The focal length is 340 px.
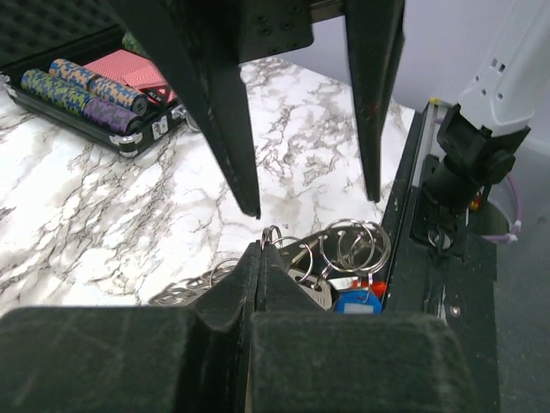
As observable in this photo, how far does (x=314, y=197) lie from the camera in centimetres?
45.6

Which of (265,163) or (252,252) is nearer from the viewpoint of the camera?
(252,252)

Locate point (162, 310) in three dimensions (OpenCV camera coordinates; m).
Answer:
(-0.012, 0.010, 0.034)

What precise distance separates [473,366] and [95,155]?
0.50 meters

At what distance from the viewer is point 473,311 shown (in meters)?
0.38

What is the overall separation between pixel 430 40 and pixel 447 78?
0.277ft

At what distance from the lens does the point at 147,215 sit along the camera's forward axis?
0.39m

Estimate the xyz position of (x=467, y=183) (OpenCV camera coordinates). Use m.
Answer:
(0.248, -0.035, 0.434)

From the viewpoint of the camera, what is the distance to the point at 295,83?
25.65 inches

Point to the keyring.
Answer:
(352, 245)

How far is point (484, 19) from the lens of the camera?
22.71 inches

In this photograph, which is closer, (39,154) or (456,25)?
(39,154)

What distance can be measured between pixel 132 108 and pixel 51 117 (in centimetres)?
10.7

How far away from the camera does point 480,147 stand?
371 mm

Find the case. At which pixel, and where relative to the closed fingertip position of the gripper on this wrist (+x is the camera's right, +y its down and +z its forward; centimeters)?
(34,26), offset (-34.7, -28.7, 33.6)

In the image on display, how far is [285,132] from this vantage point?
1.780ft

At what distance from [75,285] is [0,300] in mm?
59

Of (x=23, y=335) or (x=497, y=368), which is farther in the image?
(x=497, y=368)

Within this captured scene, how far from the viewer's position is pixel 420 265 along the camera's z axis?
1.347 feet
